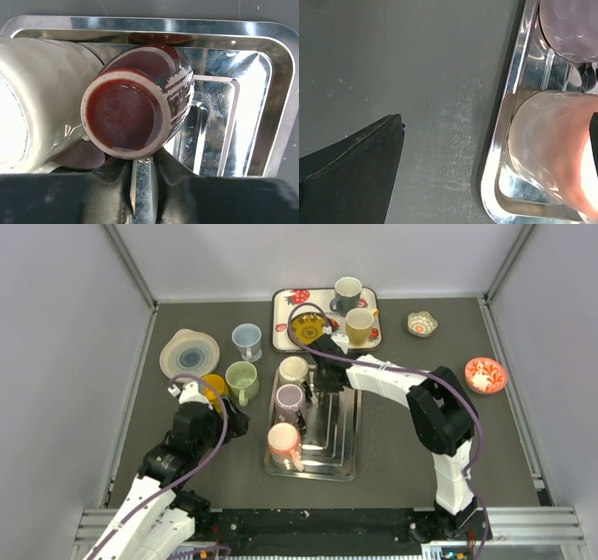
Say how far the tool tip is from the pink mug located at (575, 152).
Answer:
87 mm
